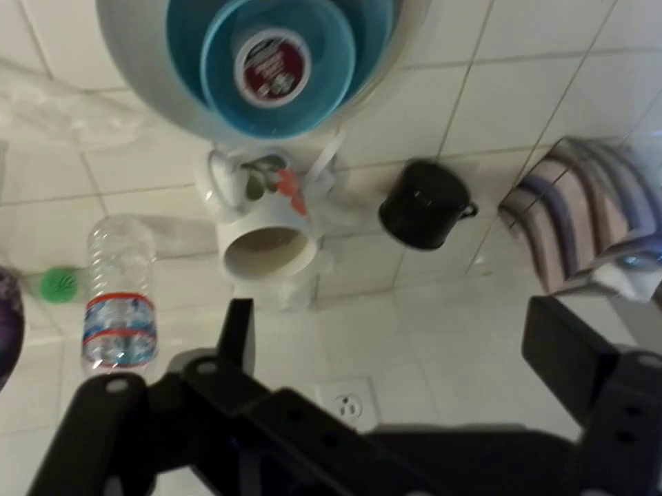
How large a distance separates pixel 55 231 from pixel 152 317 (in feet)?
0.461

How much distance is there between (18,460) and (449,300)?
21.69 inches

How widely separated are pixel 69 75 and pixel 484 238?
499 millimetres

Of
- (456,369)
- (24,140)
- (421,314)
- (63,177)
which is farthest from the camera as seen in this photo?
(421,314)

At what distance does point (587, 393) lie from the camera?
13.2cm

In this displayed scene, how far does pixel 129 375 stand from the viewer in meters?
0.109

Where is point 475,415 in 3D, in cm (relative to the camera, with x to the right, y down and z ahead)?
(16.7, 19.5, 60.1)

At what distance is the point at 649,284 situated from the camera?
542mm

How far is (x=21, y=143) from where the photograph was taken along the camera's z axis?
385 millimetres

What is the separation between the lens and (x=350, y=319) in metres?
0.660

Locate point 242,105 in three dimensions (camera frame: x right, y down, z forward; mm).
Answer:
(-57, -92, 323)

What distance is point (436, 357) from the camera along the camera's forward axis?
0.640 metres

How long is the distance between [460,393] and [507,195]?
239mm

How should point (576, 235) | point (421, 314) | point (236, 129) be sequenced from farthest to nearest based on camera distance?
point (421, 314), point (576, 235), point (236, 129)

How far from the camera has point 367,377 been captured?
61.5 centimetres

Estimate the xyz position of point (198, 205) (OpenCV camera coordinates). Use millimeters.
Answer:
(-130, -42, 488)

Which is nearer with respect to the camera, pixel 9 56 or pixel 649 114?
pixel 9 56

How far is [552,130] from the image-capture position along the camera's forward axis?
20.53 inches

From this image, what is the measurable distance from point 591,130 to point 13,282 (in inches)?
24.01

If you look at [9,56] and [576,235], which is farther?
[576,235]

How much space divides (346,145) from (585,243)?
0.255 m

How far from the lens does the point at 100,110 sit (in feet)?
1.233
